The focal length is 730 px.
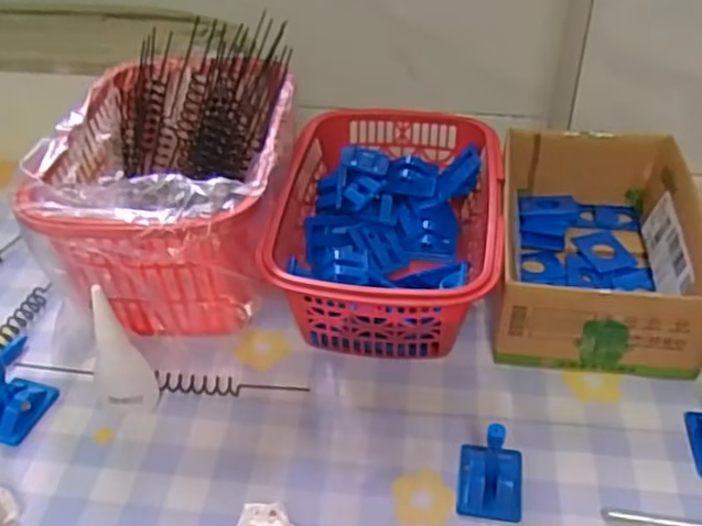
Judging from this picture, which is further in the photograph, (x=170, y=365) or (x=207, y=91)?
(x=207, y=91)

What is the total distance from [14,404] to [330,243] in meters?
0.234

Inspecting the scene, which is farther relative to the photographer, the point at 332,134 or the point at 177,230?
the point at 332,134

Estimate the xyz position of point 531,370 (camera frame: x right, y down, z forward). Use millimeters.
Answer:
(115, 69, 470)

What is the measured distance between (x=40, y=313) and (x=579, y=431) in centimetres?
37.0

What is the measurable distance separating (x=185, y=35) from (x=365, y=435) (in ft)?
1.167

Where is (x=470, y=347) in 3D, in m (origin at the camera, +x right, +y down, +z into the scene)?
(0.078, 0.056, 0.485)

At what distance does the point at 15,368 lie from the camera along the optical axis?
47.3 centimetres

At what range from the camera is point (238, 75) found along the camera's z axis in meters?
0.577

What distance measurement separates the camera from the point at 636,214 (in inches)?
22.44

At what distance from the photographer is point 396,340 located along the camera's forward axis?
0.456 meters

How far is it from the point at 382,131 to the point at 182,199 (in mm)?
222

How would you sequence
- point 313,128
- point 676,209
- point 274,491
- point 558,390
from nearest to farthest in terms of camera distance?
point 274,491 → point 558,390 → point 676,209 → point 313,128

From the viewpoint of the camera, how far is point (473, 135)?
55.9cm

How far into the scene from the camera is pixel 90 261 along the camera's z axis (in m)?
0.448

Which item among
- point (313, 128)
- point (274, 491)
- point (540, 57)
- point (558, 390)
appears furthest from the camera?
point (540, 57)

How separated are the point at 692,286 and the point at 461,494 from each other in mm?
197

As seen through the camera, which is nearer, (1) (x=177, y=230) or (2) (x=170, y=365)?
(1) (x=177, y=230)

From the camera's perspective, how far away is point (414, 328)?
0.449 metres

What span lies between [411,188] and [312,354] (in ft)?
0.532

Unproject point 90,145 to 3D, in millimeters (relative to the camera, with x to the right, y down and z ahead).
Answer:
(-187, -85, 528)

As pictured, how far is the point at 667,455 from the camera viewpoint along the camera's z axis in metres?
0.419

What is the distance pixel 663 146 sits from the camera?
54.6 cm
